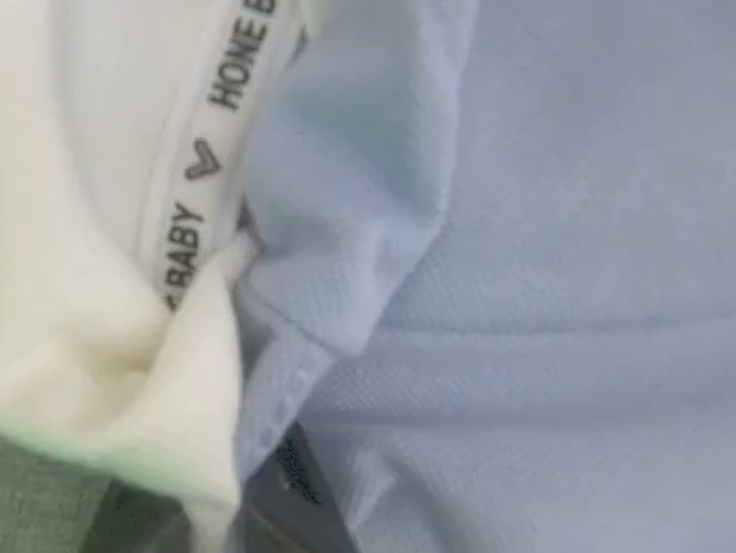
### What's the distance from my viewpoint to the spot at (x=680, y=135)? Reply in plain English.
The depth of the spot at (x=680, y=135) is 12.0 cm.

### What's the distance from my viewpoint to the spot at (x=634, y=241)? Reply in plain English.
The depth of the spot at (x=634, y=241) is 11.6 cm.

### What's the distance from my viewpoint to the spot at (x=93, y=120)? Reply in plain English.
The depth of the spot at (x=93, y=120) is 9.0 cm.

### What's the distance from my viewpoint to the spot at (x=237, y=109)? Reply in plain English.
The depth of the spot at (x=237, y=109) is 9.7 cm.

### What's the distance from my viewpoint to the spot at (x=699, y=122)? Reply in plain English.
The depth of the spot at (x=699, y=122) is 12.1 cm.

### What's the distance from my viewpoint to the spot at (x=370, y=209)? Reply in plain English.
The depth of the spot at (x=370, y=209) is 9.5 cm.

### In three-dimensional space, how far apart are the spot at (x=93, y=120) and the spot at (x=680, y=135)? Reply in plain English.
Taking depth into account, the spot at (x=93, y=120) and the spot at (x=680, y=135) are 8.6 cm apart.

